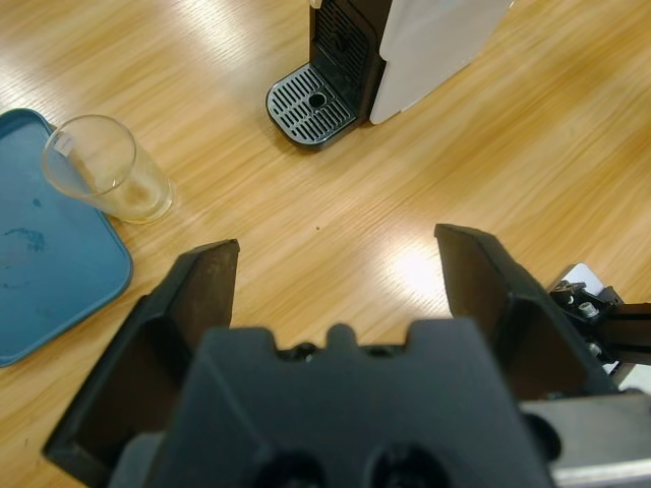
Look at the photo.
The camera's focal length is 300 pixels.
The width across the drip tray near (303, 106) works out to 8.6 cm.
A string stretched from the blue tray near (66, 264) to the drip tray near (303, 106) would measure 29.3 cm.
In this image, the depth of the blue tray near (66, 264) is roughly 29.9 cm.
